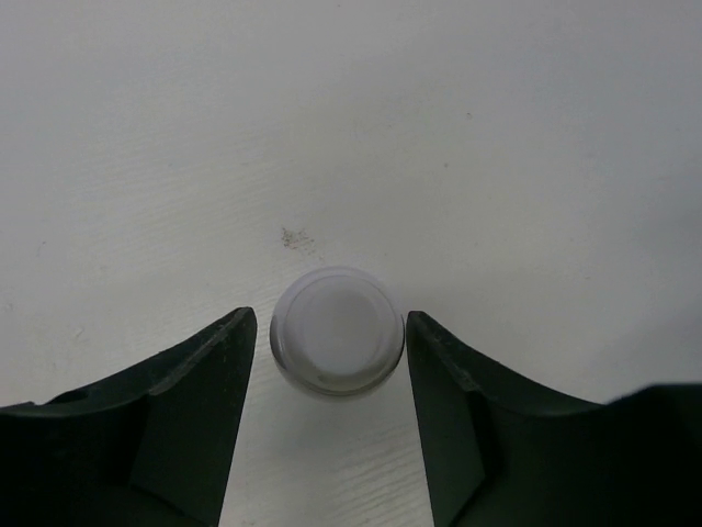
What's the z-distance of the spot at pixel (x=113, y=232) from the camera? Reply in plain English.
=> The depth of the spot at pixel (x=113, y=232) is 252 millimeters.
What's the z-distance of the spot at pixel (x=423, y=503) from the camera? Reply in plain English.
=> The distance between the lens and the spot at pixel (x=423, y=503) is 237 millimeters.
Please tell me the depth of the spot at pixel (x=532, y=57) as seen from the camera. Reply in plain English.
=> The spot at pixel (x=532, y=57) sits 289 millimeters from the camera.
